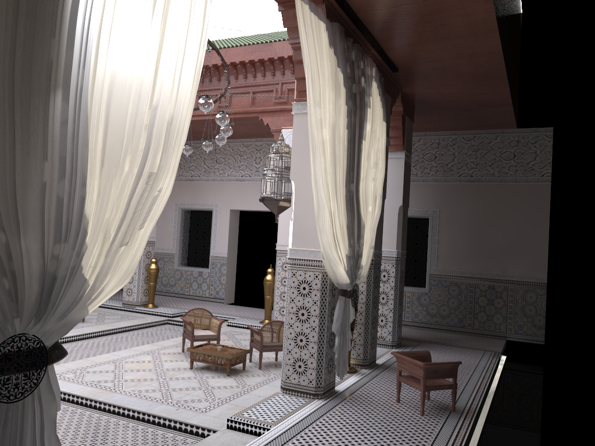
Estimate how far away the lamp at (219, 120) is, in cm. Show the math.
Endpoints: (222, 100), (221, 146)
Real size: about 31.3 cm
Size in pixels = sqrt((222 - 221)^2 + (146 - 100)^2) = 46 px
Focal length: about 520 px
Depth = focal length * real size / size in pixels = 520 * 31.3 / 46 = 353.8 cm
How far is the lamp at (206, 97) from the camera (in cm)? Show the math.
Endpoints: (207, 44), (207, 114)
Real size: about 34.8 cm
Size in pixels = 114 - 44 = 70 px
Depth = focal length * real size / size in pixels = 520 * 34.8 / 70 = 258.5 cm
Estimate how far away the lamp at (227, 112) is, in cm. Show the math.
Endpoints: (229, 90), (225, 138)
Real size: about 29.5 cm
Size in pixels = sqrt((229 - 225)^2 + (138 - 90)^2) = 48 px
Depth = focal length * real size / size in pixels = 520 * 29.5 / 48 = 319.6 cm
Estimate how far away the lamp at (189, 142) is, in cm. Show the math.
Endpoints: (191, 127), (184, 154)
Real size: about 22.2 cm
Size in pixels = sqrt((191 - 184)^2 + (154 - 127)^2) = 28 px
Depth = focal length * real size / size in pixels = 520 * 22.2 / 28 = 412.3 cm
